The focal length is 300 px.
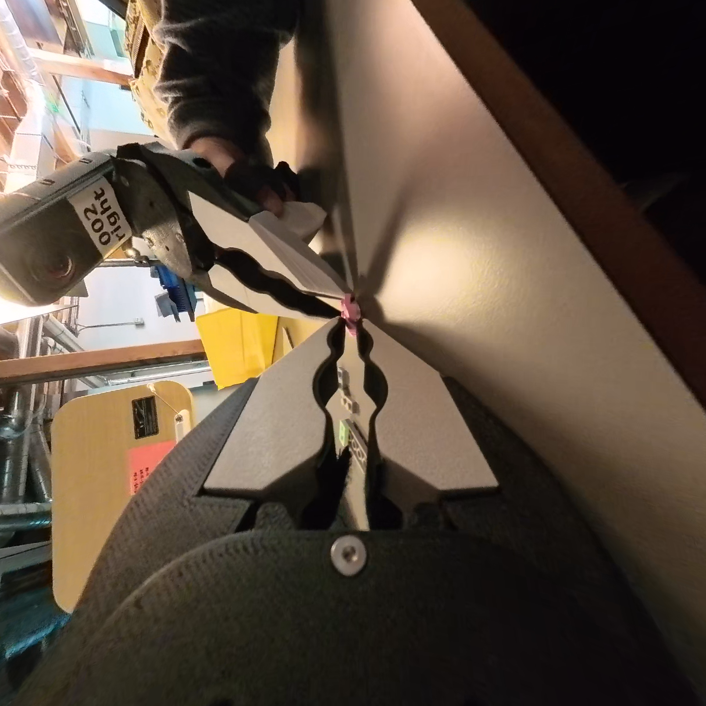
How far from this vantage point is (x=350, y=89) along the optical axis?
0.140 meters

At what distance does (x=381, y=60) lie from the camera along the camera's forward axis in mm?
114

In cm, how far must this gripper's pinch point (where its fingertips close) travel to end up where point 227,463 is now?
9.7

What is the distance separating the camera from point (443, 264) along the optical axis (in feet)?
0.320

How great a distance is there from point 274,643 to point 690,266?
0.092 meters

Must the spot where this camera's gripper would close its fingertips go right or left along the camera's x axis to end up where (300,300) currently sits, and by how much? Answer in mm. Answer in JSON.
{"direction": "left", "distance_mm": 32}

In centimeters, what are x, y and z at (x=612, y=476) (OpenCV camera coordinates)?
(5.2, 2.5, 6.0)

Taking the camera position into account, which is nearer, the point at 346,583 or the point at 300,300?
the point at 346,583

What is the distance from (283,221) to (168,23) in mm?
126

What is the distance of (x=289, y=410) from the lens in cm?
8.4

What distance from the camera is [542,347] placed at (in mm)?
70

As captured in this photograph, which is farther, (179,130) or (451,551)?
(179,130)

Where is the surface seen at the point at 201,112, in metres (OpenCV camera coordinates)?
(-0.094, -0.150, 0.184)

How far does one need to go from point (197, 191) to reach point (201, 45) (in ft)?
0.305

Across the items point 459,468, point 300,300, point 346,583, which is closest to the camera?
point 346,583

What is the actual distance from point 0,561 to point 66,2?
686.3 cm

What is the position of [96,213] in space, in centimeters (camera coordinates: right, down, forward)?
(-15.1, -8.2, 17.5)

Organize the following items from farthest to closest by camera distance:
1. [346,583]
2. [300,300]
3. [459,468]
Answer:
[300,300] > [459,468] > [346,583]

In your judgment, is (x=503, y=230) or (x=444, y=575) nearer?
(x=444, y=575)

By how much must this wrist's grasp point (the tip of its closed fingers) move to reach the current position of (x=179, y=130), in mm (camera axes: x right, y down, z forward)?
(-112, -128, 39)

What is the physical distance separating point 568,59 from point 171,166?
0.172 meters

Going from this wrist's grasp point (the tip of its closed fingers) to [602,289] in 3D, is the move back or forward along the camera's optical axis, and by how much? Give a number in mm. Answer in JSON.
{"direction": "back", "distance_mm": 95}

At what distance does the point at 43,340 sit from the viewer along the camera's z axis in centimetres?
301.7

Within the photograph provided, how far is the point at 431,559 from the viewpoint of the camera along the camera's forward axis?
5.0 cm

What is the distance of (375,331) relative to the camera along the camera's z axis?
0.122 meters

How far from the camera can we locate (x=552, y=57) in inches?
3.43

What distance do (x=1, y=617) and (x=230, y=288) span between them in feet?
14.035
